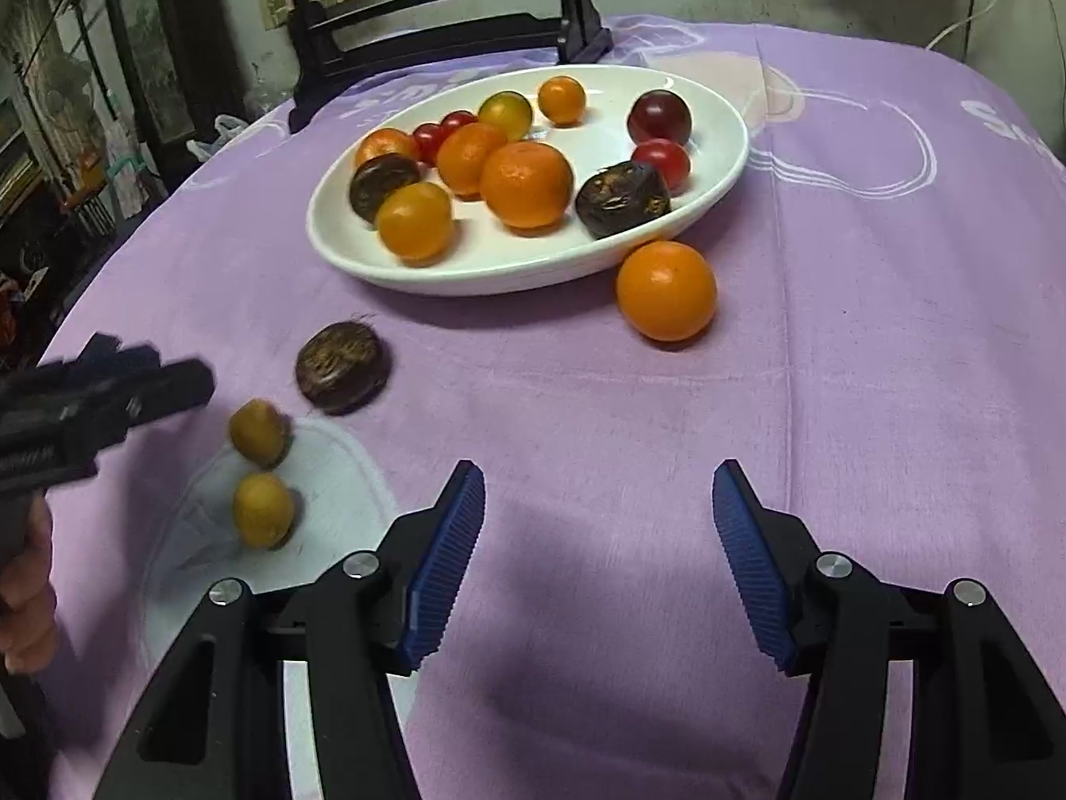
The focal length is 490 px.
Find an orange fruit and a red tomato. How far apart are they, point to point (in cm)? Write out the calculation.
Orange fruit: pixel (666, 287), depth: about 17.4 cm
Red tomato: pixel (661, 154), depth: about 23.0 cm
Difference across the image: about 7.5 cm
Depth difference = 23.0 - 17.4 = 5.6 cm
Total distance = sqrt(difference across the image^2 + depth difference^2) = sqrt(7.5^2 + 5.6^2) = 9.4 cm
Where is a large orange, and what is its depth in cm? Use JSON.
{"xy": [462, 157], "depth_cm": 24.5}
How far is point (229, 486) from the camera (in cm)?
16.4
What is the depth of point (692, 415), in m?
0.169
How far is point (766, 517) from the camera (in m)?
0.092
